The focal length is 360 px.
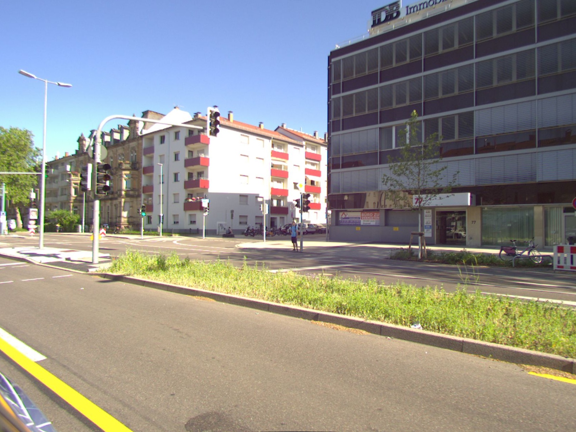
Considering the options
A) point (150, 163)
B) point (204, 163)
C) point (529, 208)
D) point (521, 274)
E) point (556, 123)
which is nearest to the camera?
point (521, 274)

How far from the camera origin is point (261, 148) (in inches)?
2074

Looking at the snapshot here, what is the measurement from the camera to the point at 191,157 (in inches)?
1906

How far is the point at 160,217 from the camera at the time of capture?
5124 centimetres

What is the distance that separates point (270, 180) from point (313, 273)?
43.7 meters

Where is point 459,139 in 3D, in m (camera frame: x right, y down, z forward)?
(12.18, -5.27, 25.06)

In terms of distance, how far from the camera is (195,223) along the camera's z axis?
150 ft

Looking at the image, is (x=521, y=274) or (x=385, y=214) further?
(x=385, y=214)

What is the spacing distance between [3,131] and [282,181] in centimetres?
5688

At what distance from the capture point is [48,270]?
39.5ft

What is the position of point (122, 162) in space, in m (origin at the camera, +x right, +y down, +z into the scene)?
(-26.82, -8.48, 59.24)

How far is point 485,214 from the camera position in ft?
81.5

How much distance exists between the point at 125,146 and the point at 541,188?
181 ft

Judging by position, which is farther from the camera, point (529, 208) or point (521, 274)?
point (529, 208)

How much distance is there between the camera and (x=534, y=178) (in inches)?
868

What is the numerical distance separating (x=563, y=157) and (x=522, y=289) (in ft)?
57.7

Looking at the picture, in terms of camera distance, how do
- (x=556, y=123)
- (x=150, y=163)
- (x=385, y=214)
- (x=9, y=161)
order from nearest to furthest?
(x=556, y=123) < (x=385, y=214) < (x=150, y=163) < (x=9, y=161)

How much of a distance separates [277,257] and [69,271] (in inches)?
359

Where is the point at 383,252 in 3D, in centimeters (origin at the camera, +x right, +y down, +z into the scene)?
(571, 214, 2117)

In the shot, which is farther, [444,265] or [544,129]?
[544,129]

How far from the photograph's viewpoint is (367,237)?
98.3 ft

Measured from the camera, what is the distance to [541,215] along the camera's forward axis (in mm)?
22344

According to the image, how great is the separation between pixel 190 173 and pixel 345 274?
40080 millimetres
